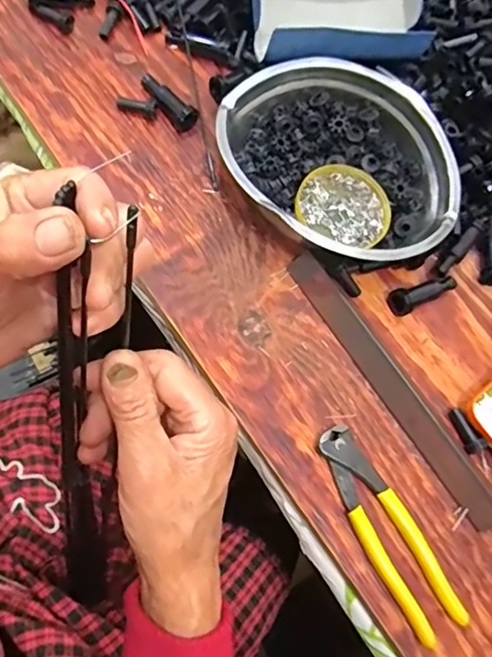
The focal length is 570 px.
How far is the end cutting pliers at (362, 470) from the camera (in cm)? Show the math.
Edge pixels: (335, 425), (460, 627)
Actual span across the line of sight: about 18.1 cm
Span in the image = sqrt((460 - 335)^2 + (627 - 425)^2) = 238 px
Depth = focal length * actual span / span in the image = 570 * 18.1 / 238 = 43.3 cm
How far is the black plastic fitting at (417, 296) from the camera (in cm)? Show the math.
Edge pixels: (390, 310), (452, 277)
Actual span across the line of sight: about 6.3 cm
Span in the image = sqrt((452 - 390)^2 + (310 - 277)^2) = 70 px
Depth = focal length * actual span / span in the image = 570 * 6.3 / 70 = 51.3 cm
